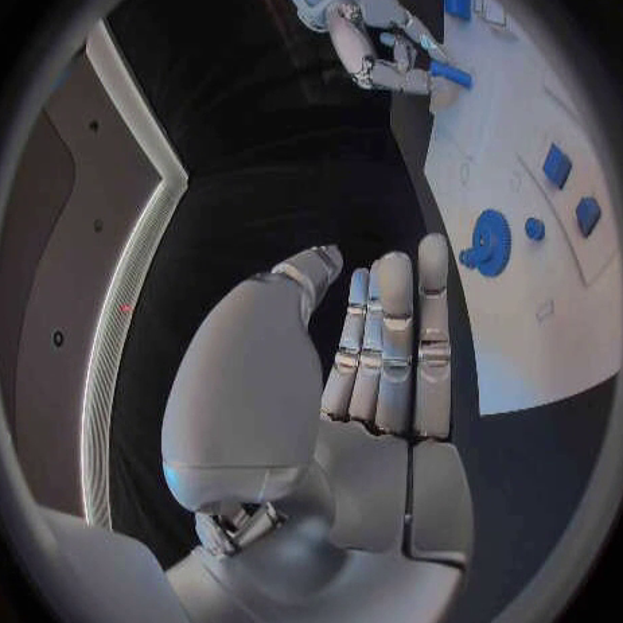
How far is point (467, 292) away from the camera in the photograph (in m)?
0.206

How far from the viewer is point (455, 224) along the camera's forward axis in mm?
223

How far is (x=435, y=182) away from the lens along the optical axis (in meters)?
0.275

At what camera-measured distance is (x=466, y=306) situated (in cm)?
21.1

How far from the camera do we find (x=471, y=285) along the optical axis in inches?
7.63

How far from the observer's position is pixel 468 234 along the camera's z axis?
0.189 metres

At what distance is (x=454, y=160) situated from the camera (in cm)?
19.5
